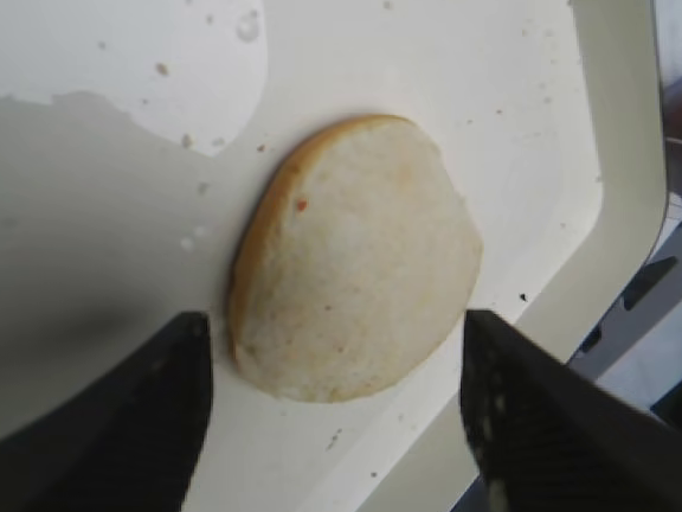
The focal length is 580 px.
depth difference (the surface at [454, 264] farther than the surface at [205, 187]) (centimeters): 5
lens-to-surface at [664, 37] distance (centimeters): 20
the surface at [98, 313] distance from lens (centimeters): 13
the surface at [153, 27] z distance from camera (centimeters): 12
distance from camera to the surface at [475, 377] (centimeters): 11
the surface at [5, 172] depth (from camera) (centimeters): 11
